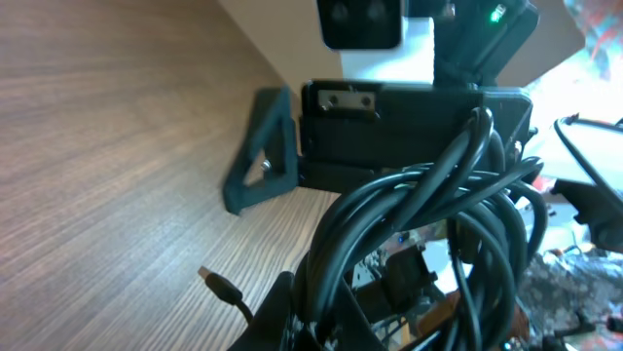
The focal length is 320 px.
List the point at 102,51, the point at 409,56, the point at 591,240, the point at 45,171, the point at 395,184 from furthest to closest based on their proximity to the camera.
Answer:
the point at 102,51 → the point at 591,240 → the point at 45,171 → the point at 409,56 → the point at 395,184

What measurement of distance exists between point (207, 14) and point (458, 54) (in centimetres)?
73.5

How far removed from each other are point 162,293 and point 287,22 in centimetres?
77.1

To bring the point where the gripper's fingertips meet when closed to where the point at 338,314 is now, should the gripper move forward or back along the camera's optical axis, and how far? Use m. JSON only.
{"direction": "back", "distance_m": 0.028}

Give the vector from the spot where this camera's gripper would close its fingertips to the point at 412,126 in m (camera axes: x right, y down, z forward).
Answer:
(0.054, -0.060, 0.071)

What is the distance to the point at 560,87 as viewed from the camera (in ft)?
6.466

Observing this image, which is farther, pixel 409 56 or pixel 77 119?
pixel 77 119

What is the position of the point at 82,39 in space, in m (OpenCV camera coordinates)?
(-0.306, -0.182, 0.415)

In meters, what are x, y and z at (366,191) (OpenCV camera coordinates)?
(0.016, 0.004, 0.093)

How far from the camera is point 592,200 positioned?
14.05 inches

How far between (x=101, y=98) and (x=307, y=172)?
0.330m

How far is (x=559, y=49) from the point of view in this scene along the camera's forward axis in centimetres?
73.9

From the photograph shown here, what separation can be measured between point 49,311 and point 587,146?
1.583 feet

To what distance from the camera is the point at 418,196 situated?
9.1 centimetres

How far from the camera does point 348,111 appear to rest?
7.22 inches

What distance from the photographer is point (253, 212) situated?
49.3cm

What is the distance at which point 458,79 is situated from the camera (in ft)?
0.731

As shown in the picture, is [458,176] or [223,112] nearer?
[458,176]

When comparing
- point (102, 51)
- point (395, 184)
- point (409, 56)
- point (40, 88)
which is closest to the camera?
point (395, 184)

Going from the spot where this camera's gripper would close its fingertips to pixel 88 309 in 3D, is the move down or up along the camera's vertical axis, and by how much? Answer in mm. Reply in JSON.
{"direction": "down", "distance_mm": 76}

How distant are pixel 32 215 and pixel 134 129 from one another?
167 millimetres

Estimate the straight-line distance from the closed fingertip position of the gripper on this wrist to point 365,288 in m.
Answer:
0.451

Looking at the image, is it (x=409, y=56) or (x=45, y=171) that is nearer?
(x=409, y=56)

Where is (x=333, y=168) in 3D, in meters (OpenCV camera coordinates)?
(0.013, -0.005, 0.195)

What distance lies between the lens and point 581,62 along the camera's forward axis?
190.5cm

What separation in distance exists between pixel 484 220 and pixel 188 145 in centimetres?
43.4

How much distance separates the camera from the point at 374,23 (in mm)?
147
